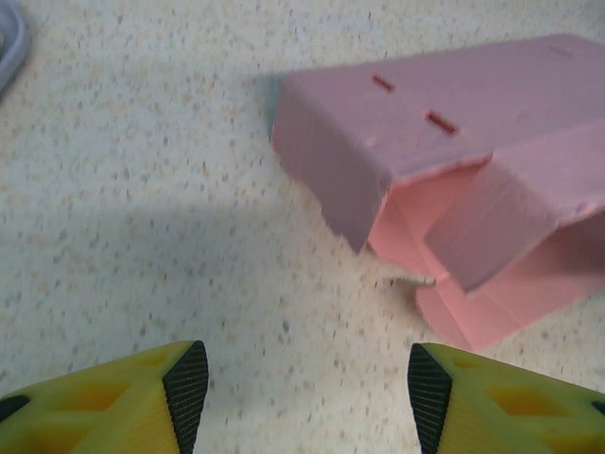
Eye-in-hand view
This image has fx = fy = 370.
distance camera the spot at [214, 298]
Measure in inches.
About 6.9 inches.
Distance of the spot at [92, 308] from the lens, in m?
About 0.162 metres.
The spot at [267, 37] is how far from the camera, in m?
About 0.250 metres.
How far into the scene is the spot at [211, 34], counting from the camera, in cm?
About 24.1 centimetres.
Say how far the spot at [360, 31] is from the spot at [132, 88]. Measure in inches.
About 6.6 inches.
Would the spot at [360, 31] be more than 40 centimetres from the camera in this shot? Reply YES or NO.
NO.
